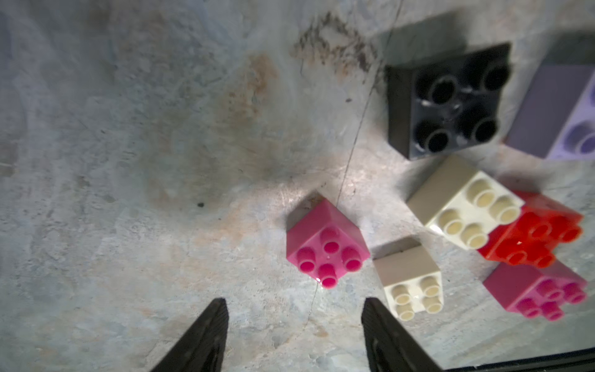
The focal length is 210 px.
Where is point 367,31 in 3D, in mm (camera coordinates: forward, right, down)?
(80, 28, -57)

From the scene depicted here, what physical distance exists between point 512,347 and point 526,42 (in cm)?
23.2

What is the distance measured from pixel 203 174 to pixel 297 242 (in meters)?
0.06

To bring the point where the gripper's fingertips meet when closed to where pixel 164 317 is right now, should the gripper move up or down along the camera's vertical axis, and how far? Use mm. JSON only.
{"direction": "down", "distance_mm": 42}

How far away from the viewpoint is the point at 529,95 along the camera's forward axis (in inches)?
3.51

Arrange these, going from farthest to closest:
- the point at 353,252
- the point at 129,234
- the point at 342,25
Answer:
1. the point at 129,234
2. the point at 353,252
3. the point at 342,25

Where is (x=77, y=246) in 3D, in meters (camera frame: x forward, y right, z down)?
(0.126, -0.131, 0.032)

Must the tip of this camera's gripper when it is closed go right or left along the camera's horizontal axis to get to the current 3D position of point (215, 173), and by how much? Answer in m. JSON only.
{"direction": "left", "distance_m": 0.040}

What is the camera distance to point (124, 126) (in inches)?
3.71

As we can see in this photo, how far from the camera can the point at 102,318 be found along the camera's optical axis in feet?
0.52

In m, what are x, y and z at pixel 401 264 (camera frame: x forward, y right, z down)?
(0.125, 0.064, 0.042)

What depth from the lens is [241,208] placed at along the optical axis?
0.379ft

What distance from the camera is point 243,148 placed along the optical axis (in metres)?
0.10

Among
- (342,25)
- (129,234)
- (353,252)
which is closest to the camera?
(342,25)

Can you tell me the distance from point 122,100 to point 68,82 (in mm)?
21

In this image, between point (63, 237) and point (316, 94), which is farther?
point (63, 237)

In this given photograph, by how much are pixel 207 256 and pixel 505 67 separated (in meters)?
0.16

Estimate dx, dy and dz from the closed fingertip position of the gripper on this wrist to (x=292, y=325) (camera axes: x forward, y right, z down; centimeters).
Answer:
(7.2, -0.1, 5.1)

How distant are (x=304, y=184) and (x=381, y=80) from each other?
0.184ft

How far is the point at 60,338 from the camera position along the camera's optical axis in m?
0.17

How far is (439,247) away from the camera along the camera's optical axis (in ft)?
0.43

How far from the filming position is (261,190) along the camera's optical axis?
0.364ft

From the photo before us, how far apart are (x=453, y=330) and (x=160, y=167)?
0.24 meters

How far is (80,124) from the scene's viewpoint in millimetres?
93

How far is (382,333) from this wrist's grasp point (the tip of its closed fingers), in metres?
0.04

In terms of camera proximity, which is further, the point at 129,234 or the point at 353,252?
the point at 129,234

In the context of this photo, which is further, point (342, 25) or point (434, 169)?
point (434, 169)
